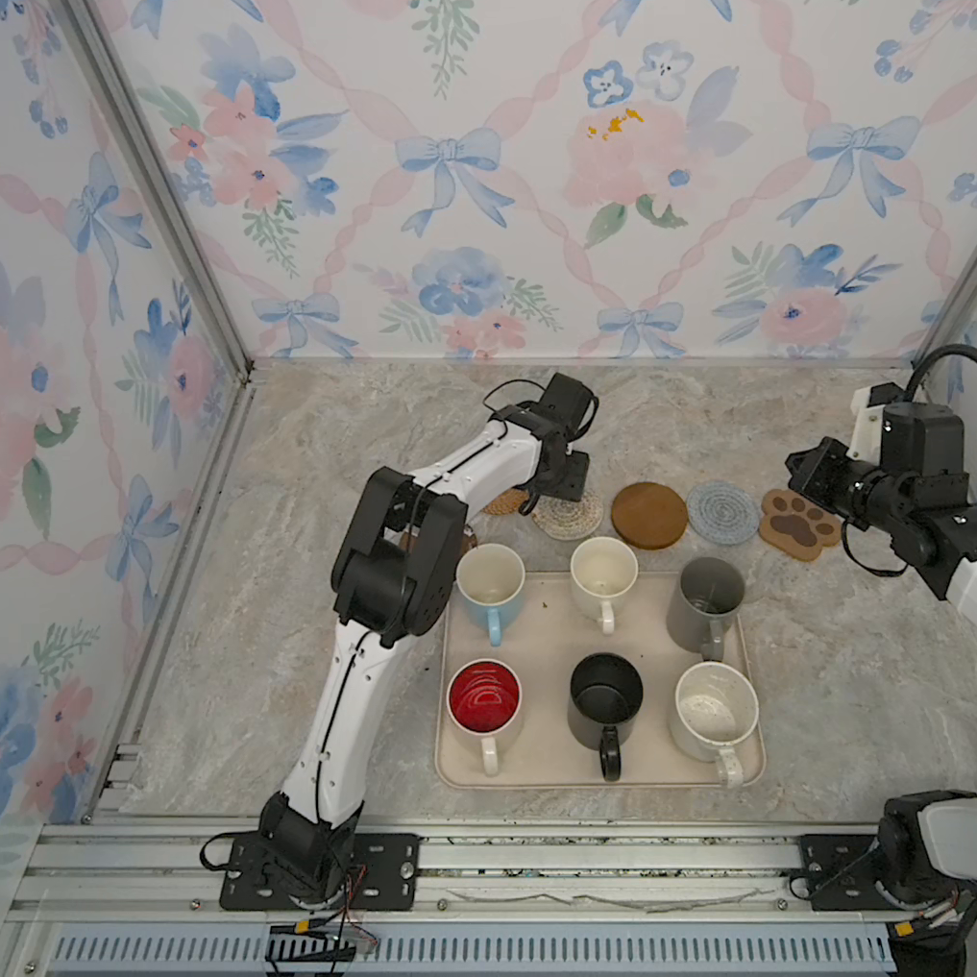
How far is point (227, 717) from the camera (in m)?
0.86
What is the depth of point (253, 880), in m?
0.75
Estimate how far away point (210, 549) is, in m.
1.01
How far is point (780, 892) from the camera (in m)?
0.75
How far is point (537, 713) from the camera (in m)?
0.86
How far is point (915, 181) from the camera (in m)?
1.00
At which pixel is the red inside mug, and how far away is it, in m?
(484, 695), 0.849 m
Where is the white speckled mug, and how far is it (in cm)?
(715, 707), 85.2 cm
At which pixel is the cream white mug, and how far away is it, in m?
(602, 568), 0.928 m
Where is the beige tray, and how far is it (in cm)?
(542, 755), 83.3 cm
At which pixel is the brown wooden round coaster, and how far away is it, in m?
(648, 515), 1.042 m
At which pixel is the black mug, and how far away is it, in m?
(603, 700), 0.860 m
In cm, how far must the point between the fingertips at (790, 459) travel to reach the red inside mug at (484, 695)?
45.4
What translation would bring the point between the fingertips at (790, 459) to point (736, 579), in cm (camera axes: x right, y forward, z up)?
-5.9, 1.5, -14.4
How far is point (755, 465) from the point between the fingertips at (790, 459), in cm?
26.5
